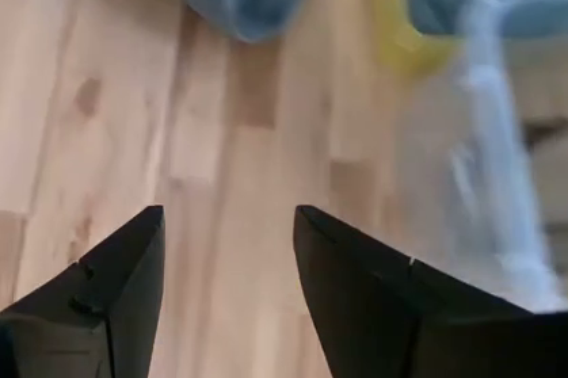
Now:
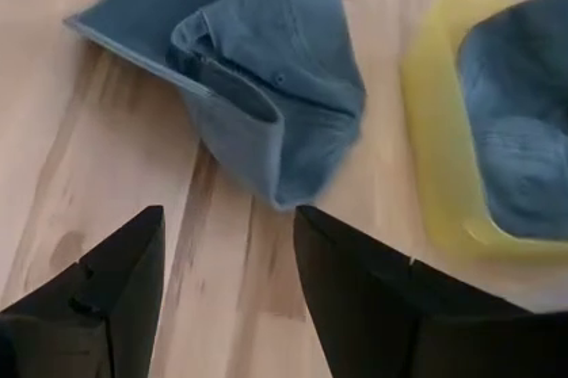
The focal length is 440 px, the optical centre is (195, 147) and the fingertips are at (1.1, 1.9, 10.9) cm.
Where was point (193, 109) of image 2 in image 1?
out of view
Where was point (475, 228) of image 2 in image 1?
[402, 38]
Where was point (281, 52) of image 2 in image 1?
out of view
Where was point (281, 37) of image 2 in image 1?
out of view
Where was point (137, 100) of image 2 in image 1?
out of view
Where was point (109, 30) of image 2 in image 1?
out of view
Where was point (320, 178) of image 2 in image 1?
[281, 12]
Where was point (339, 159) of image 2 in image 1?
out of view
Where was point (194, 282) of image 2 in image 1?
[187, 108]
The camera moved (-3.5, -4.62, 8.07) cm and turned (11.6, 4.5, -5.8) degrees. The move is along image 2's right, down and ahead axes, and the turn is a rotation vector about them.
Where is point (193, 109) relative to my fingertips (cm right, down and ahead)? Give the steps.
Match in image 1: out of view, so can't triangulate
Estimated depth ≈ 28.6 cm
Right of the camera = (x - centre x) × depth / focal length = (193 - 195) × 28.6 / 440 = -0.1 cm
Down from the camera = (y - centre y) × depth / focal length = (109 - 147) × 28.6 / 440 = -2.5 cm
From the fingertips = (right, down, depth) - fingertips = (-0.1, -2.5, 28.6) - (1.1, 1.9, 10.9) = (-1.2, -4.4, 17.7) cm
Is that point where the fingertips would close? no
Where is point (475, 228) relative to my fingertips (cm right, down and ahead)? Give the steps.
Match in image 1: (402, 38)
Lens distortion: small
Corrected for the turn = (402, 38) rotated by (-11.6, -4.5, 5.8) degrees = (362, 150)
Shift in x = 362 - 475 = -113 px
Pixels from centre = 362 - 195 = 167 px
Depth = (focal length × move right - pixels from centre × move ahead) / shift = (440 × (-3.5) - 167 × 8.07) / (-113) = (-1540 - 1347.69) / (-113) = -2887.69 / (-113) = 25.6 cm
Right of the camera ≈ 16.5 cm
Down from the camera ≈ 4.7 cm
From the fingertips = (right, down, depth) - fingertips = (16.5, 4.7, 25.6) - (1.1, 1.9, 10.9) = (15.4, 2.8, 14.7) cm
Is that point where the fingertips would close? no
